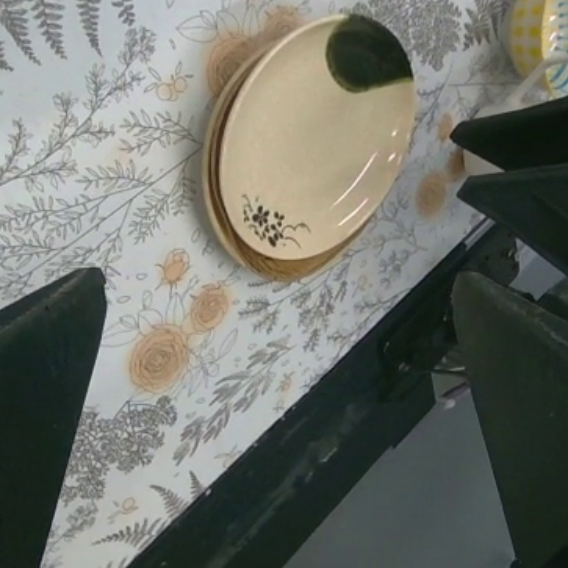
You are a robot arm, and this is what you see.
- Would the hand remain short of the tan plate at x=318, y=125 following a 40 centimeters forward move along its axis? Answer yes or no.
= No.
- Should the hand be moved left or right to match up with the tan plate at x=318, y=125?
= right
